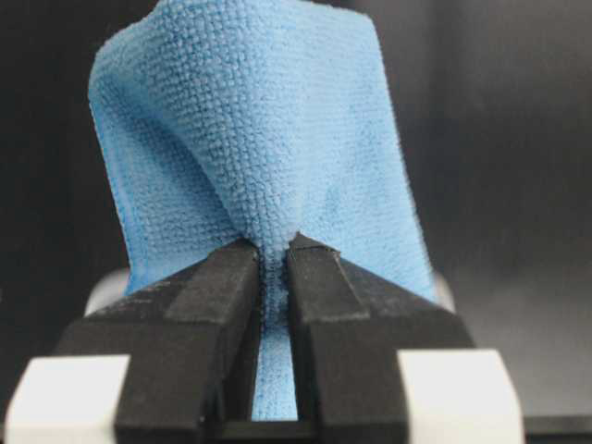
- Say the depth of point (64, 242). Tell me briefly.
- 379 mm, roughly.
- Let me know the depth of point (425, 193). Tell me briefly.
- About 371 mm.
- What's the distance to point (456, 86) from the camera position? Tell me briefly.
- Roughly 366 mm from the viewpoint.
